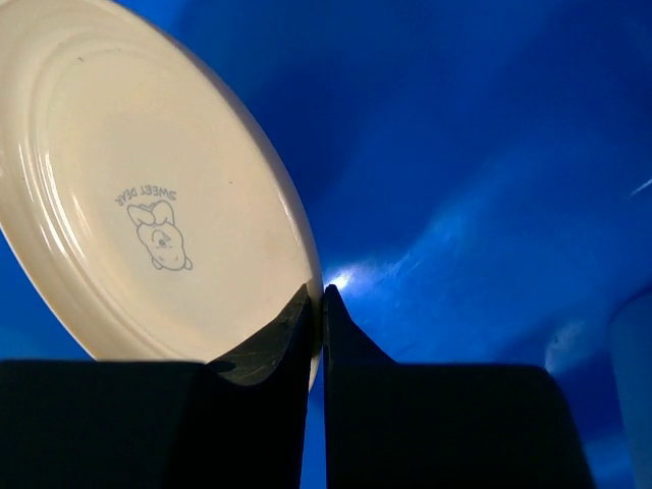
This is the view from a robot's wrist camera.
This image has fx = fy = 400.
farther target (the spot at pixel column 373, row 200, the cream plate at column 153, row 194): The spot at pixel column 373, row 200
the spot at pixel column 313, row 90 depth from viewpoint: 223 millimetres
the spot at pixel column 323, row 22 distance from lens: 208 millimetres
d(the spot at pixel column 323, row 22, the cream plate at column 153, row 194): 123 millimetres
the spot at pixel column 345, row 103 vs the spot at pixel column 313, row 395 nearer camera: The spot at pixel column 313, row 395
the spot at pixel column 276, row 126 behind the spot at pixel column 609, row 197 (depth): 54 millimetres
